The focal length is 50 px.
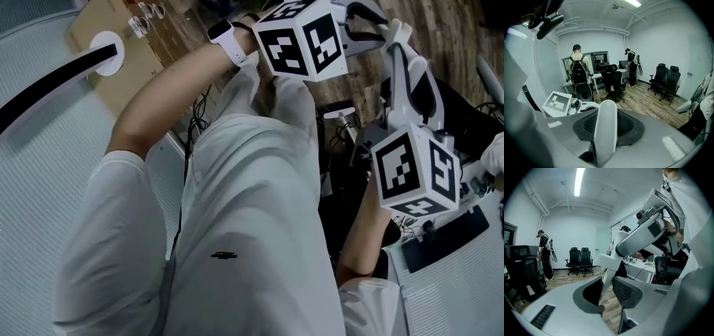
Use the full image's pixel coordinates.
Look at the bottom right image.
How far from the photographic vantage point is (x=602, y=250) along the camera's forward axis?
9.329ft

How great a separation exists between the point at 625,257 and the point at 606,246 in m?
1.720

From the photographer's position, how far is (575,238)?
213.2 centimetres

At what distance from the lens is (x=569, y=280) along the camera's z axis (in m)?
1.325

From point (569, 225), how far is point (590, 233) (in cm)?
116.0

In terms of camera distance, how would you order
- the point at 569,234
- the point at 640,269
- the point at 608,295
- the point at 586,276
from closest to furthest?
the point at 640,269
the point at 608,295
the point at 586,276
the point at 569,234

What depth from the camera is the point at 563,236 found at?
6.044 ft

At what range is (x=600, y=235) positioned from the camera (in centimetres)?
274.3

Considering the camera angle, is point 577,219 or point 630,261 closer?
point 630,261

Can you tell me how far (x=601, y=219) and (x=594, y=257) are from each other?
238.8 cm

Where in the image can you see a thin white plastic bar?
(604,286)

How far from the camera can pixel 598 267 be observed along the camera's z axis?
9.045ft

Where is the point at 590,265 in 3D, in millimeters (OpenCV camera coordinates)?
(-720, 527, 1873)

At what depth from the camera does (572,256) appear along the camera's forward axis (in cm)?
201.6

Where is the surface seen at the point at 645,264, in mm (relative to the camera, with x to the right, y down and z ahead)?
(805, 269, 894)

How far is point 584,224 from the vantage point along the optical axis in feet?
7.426

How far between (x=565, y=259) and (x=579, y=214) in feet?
7.922
